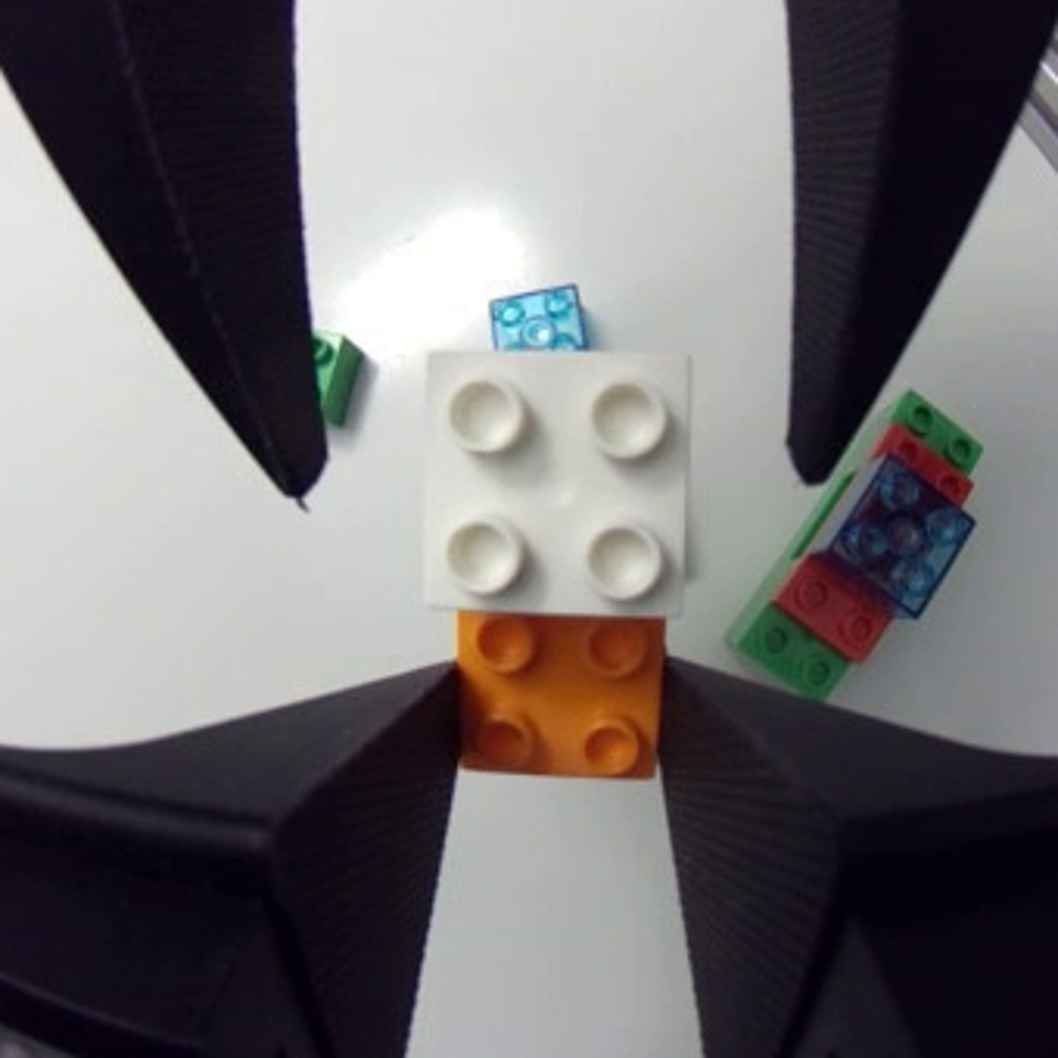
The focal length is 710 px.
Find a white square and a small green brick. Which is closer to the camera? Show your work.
White square: at (555, 536), depth: about 8.2 cm
Small green brick: at (340, 356), depth: about 24.5 cm
Comparison: 8.2 < 24.5
Closer to the camera: white square
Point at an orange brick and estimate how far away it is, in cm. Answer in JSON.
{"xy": [561, 670], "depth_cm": 10.0}
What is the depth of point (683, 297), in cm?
24.8
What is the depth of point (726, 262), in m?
0.248
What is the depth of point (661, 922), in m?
0.215
